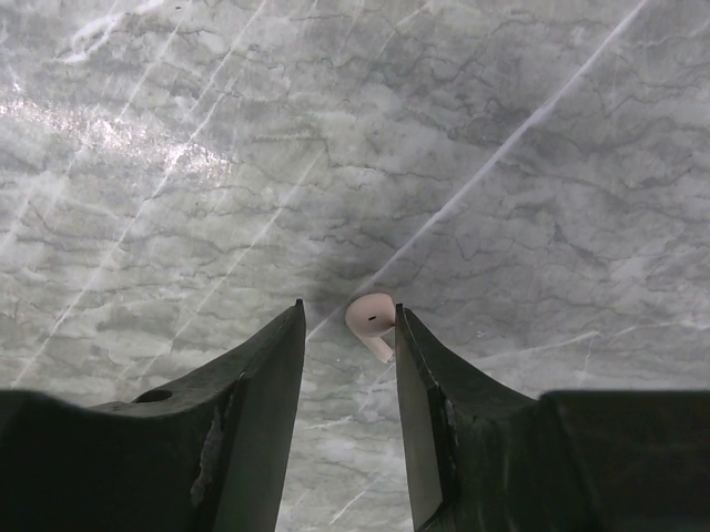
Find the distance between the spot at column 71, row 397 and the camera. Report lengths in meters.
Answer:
0.18
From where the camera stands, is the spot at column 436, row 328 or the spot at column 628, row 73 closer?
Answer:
spot at column 628, row 73
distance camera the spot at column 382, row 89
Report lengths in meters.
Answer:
0.13
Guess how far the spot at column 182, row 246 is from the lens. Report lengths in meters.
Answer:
0.15
